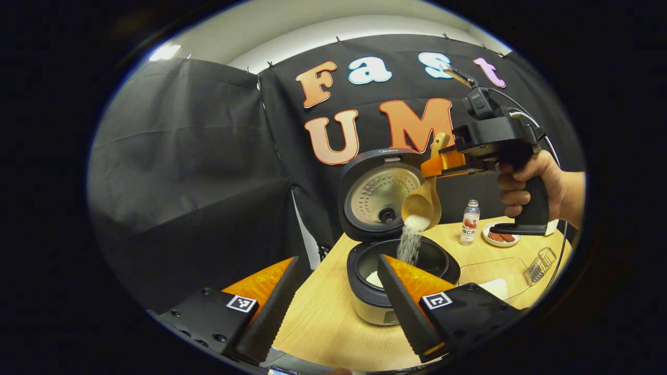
closest to lens, point (397, 305) or point (239, 198): point (397, 305)
closest to lens, point (390, 225) or point (283, 130): point (390, 225)
viewer distance to point (292, 153): 104.8cm
camera-to-point (276, 145) distance: 105.4cm
depth reading for point (318, 218): 117.9cm
